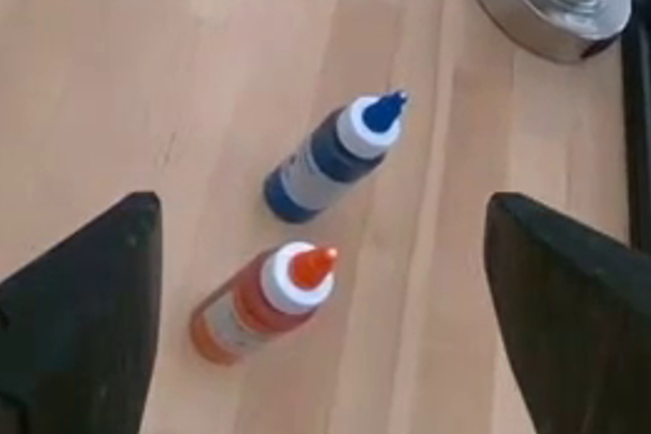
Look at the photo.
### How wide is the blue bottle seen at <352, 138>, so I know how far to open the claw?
3.2 cm

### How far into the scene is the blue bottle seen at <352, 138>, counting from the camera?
38.6 cm

